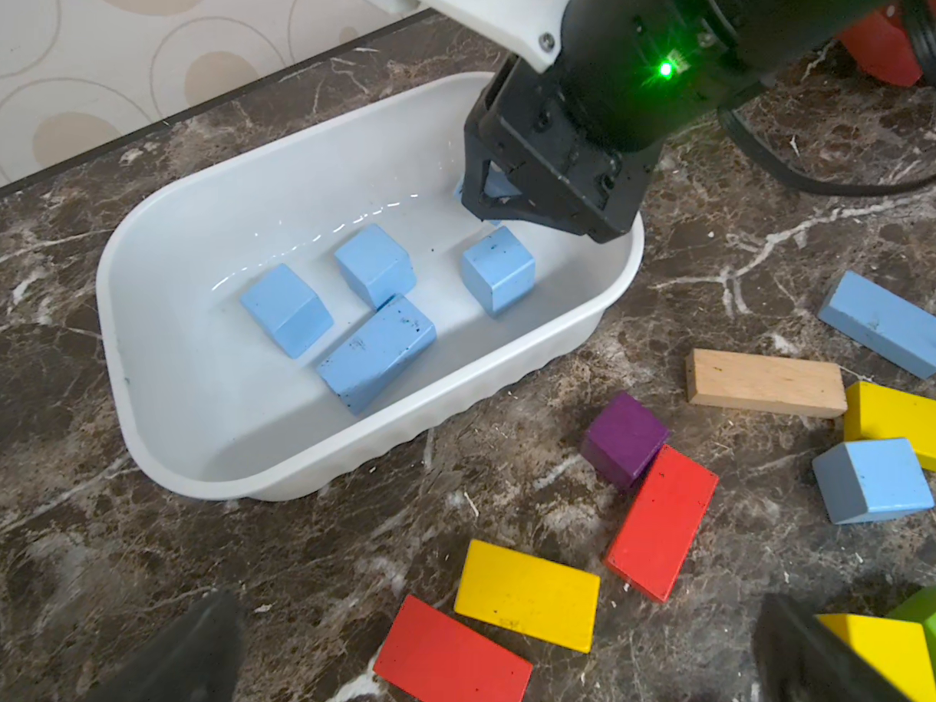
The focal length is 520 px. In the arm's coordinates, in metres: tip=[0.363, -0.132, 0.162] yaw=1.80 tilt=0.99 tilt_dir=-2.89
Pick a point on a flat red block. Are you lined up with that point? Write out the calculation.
Flat red block: pixel (453, 668)
Where the gripper would land if it went straight down: (509, 632)
Gap right in the image ≈ -0.024 m
Gap up in the image ≈ -0.013 m
Image right, in the arm's axes = (cos(yaw), sin(yaw)) = (cos(1.80), sin(1.80)) = (-0.227, 0.974)
Image up, in the arm's axes = (-sin(yaw), cos(yaw)) = (-0.974, -0.227)
Move = gap right × image right + gap up × image up = -0.024 × (-0.227, 0.974) + (-0.013) × (-0.974, -0.227) = (0.018, -0.020) m
Target = tip + move = (0.363, -0.132) + (0.018, -0.020) = (0.381, -0.152) m
Distance to move = √(0.018² + (-0.020)²) = 0.027 m
Lined up (within 0.02 m)? 0.027 ≥ 0.02, so no
